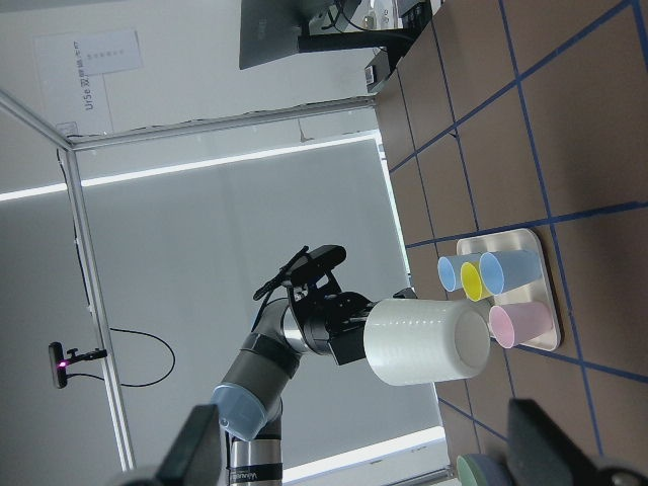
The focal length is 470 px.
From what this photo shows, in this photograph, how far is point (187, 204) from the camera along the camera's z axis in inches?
98.08

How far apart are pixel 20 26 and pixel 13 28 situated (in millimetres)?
36

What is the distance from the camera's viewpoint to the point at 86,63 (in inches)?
96.03

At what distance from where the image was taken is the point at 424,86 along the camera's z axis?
1114 mm

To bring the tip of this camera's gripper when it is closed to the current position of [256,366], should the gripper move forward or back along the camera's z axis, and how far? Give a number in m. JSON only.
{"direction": "forward", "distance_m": 0.461}

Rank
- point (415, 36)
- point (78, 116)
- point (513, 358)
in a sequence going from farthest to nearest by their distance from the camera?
point (78, 116), point (415, 36), point (513, 358)

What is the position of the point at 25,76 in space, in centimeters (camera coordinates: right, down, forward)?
(-152.8, -84.8, 238.2)

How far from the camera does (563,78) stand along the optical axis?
26.71 inches

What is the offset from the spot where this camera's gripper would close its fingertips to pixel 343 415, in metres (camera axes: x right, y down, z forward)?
(0.080, 0.836, 2.279)

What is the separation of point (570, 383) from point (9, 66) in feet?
9.190

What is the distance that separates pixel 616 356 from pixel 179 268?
7.020 ft

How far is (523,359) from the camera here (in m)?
0.932

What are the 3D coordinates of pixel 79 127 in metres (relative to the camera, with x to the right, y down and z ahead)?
(-1.267, -0.596, 2.416)

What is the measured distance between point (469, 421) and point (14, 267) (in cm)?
216.2

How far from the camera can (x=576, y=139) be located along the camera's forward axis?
0.678m

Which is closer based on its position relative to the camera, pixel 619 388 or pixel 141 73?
pixel 619 388

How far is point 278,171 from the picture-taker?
258.7 centimetres

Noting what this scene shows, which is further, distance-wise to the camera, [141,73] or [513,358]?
[141,73]

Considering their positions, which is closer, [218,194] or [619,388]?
[619,388]

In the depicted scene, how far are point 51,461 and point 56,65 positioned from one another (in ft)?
6.454

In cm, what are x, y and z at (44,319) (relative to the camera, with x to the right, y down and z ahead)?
(-136.2, 36.9, 226.8)

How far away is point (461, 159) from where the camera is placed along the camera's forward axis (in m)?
1.016

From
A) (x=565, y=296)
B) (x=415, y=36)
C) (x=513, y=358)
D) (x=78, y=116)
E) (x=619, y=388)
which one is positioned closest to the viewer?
(x=619, y=388)

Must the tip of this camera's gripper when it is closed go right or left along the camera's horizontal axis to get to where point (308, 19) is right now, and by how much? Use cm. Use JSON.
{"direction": "left", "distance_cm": 5.7}

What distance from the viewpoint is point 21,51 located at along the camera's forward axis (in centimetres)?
238.5

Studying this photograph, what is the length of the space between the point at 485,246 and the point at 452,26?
451mm

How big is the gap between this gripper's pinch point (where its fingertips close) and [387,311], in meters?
0.299
